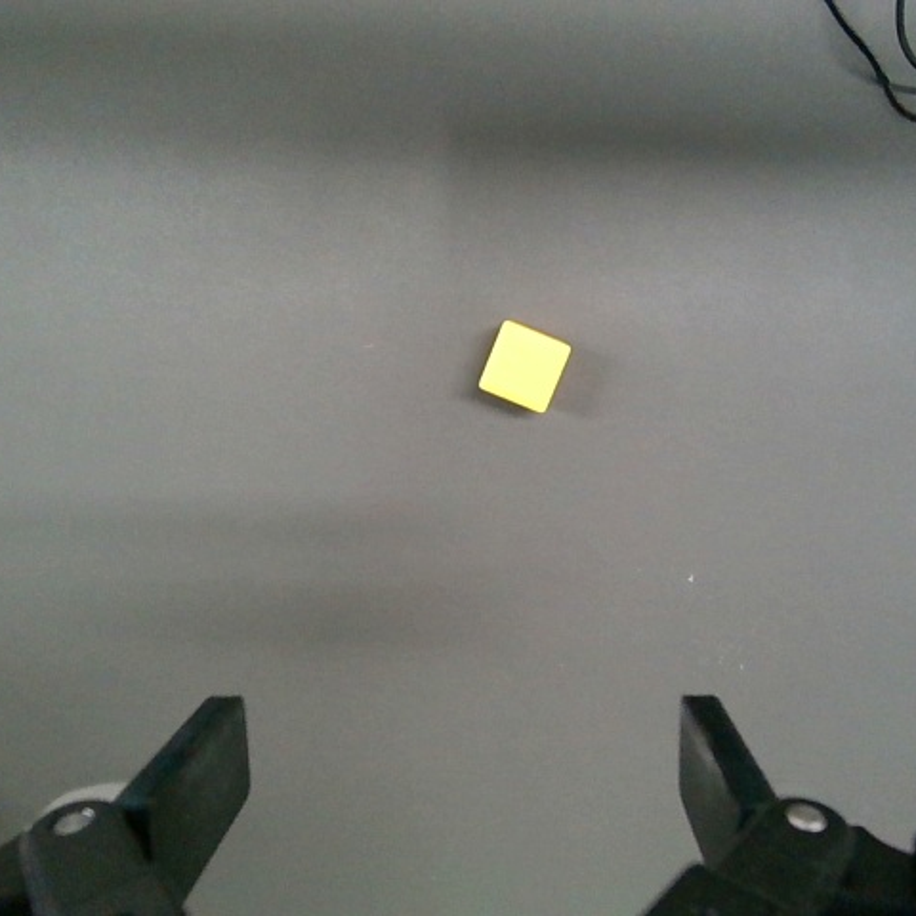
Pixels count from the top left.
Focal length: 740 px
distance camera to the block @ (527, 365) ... 512 mm.
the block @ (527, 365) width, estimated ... 53 mm.
